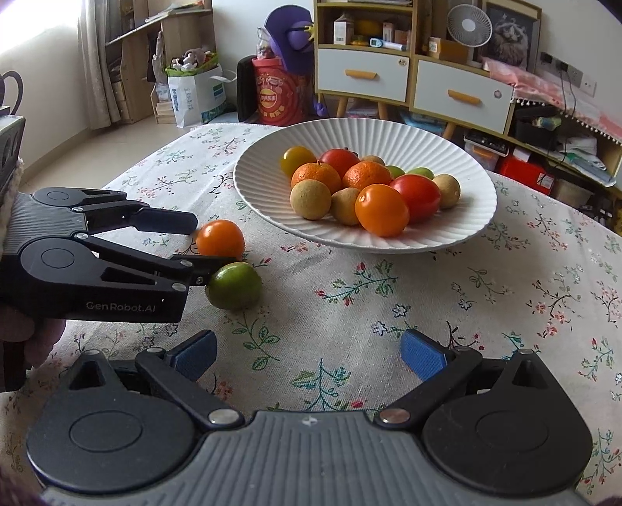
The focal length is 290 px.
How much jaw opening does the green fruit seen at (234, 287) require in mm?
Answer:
33
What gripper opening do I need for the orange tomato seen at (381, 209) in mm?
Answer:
28
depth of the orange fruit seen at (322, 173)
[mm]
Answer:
195
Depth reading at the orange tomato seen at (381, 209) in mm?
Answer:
155
